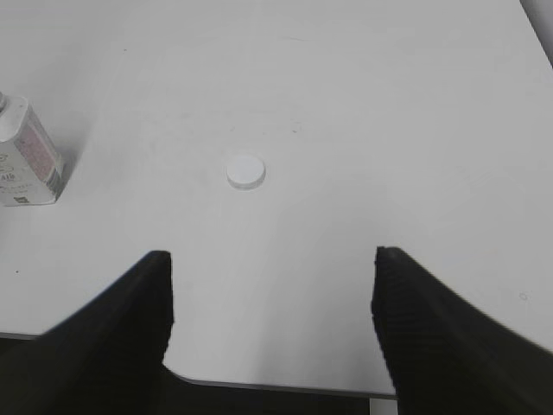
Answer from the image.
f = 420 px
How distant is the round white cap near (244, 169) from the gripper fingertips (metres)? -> About 0.319 metres from the round white cap near (244, 169).
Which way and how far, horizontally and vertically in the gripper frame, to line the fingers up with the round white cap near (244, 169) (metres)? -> To line the gripper up with the round white cap near (244, 169) in its own frame, it should move 0.025 metres to the left and 0.085 metres down.
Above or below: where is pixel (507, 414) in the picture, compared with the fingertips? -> Pixel (507, 414) appears below the fingertips in the picture.
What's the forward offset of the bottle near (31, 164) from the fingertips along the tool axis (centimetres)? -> Still 25.5 centimetres.
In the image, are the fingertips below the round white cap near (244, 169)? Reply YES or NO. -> YES.
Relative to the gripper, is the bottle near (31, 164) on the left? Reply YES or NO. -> YES
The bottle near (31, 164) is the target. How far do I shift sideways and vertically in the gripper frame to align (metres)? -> To center the bottle near (31, 164) on the tool axis, the gripper moves 0.207 metres to the left and 0.059 metres down.
